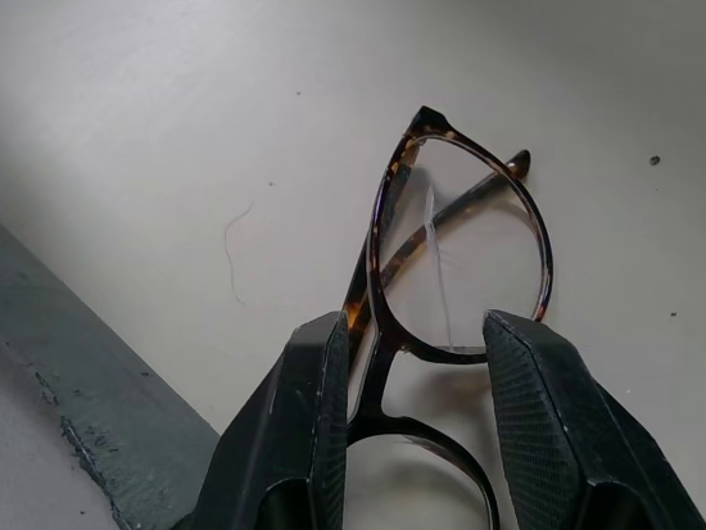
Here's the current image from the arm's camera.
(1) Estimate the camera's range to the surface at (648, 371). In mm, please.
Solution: About 99 mm
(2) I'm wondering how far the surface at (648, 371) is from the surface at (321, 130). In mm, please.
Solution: About 98 mm
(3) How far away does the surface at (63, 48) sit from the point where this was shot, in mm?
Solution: About 170 mm
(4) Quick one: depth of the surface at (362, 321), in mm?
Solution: About 120 mm
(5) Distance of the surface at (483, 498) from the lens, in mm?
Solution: About 100 mm
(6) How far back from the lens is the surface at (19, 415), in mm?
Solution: About 124 mm
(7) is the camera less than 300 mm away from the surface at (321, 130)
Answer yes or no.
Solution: Yes
